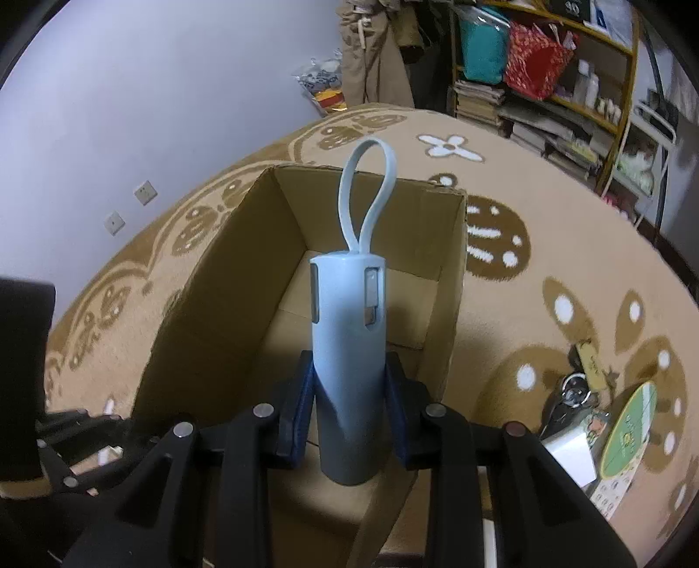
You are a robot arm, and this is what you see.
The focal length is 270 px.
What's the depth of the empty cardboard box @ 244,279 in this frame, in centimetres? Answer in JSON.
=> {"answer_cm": 19.1}
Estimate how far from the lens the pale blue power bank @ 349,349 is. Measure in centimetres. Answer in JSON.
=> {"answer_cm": 9.7}
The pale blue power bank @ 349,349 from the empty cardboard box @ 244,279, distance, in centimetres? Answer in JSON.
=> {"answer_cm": 12.5}
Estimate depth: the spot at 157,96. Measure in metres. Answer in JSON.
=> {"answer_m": 0.649}
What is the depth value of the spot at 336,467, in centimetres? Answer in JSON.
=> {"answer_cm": 10.1}
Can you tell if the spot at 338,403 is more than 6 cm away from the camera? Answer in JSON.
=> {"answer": true}
